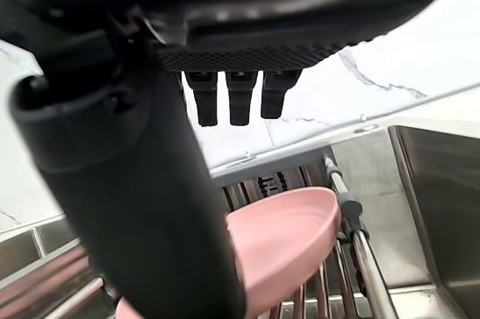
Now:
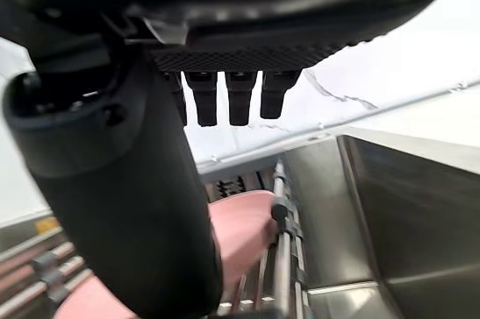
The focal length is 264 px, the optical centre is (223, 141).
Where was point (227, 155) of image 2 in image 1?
[262, 150]
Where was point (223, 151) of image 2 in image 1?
[257, 146]
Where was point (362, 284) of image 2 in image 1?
[420, 287]
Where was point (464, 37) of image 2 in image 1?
out of view
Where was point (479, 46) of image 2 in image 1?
out of view
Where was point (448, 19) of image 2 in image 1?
out of view
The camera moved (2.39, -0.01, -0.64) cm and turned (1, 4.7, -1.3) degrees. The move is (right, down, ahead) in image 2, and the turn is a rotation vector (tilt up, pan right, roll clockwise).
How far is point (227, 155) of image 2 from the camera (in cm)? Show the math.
Match in image 1: (262, 150)
Lens distortion: small
Corrected for the turn = (262, 150) rotated by (-1, -4.7, 1.3) degrees = (240, 155)
Shift in x = 240 - 227 = 13 px
Pixels from centre = 240 - 223 = 17 px
Depth = (focal length × move right - pixels from centre × move ahead) / shift = (264 × 2.39 - 17 × (-0.64)) / 13 = (630.96 - (-10.88)) / 13 = 641.84 / 13 = 49.4 cm
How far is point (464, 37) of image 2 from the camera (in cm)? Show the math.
Match in image 1: out of view, so can't triangulate
Estimated depth ≈ 39.1 cm
